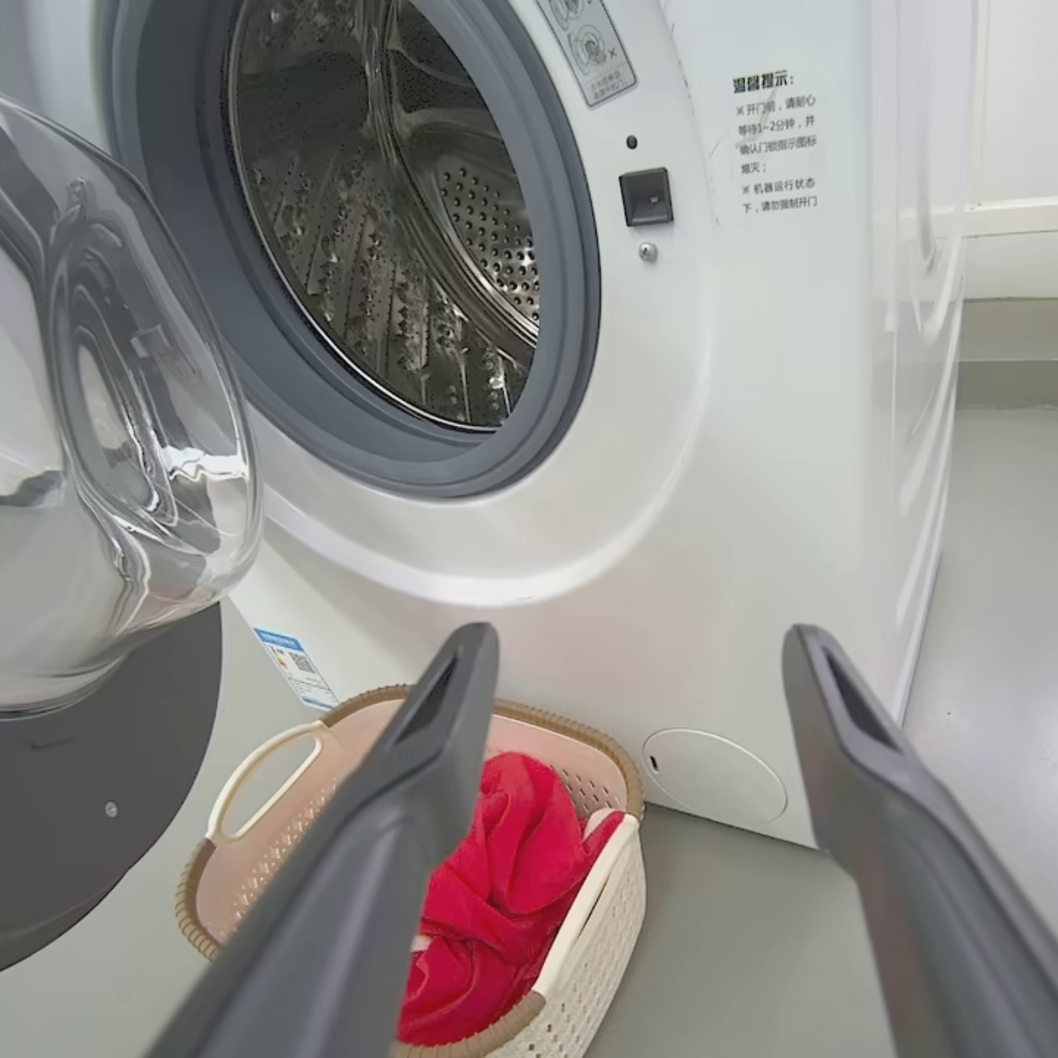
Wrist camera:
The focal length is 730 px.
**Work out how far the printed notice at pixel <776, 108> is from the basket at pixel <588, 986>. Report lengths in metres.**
0.456 m.

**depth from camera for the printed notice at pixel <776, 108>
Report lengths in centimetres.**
25.8 cm.

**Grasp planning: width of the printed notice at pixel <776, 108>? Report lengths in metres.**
0.031 m.

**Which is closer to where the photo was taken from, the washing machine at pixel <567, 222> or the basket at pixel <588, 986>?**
The washing machine.

